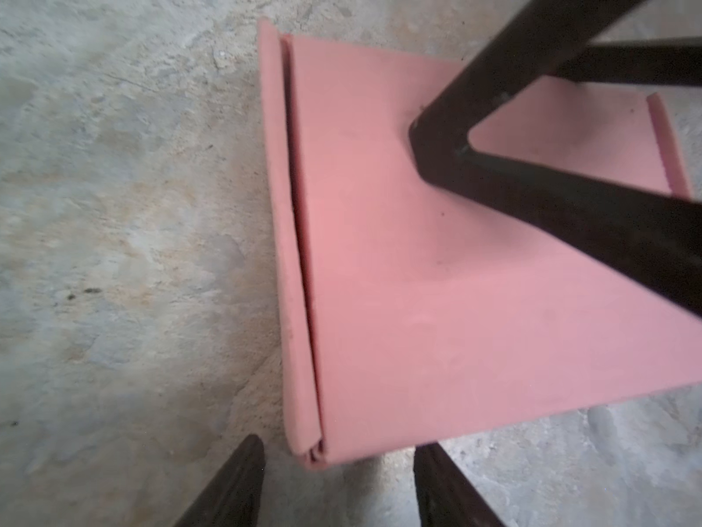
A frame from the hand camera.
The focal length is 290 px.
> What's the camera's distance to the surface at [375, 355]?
Maybe 7.1 centimeters.
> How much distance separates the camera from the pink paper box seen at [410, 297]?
That's 7.8 centimeters.
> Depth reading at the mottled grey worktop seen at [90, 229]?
9.4 centimeters from the camera.
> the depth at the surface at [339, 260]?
Around 7.4 centimeters.
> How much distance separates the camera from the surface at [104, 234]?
9.5 centimeters, roughly.
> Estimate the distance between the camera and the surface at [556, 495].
Somewhere near 12.4 centimeters.
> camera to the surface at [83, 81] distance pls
Its depth is about 10.3 centimeters.
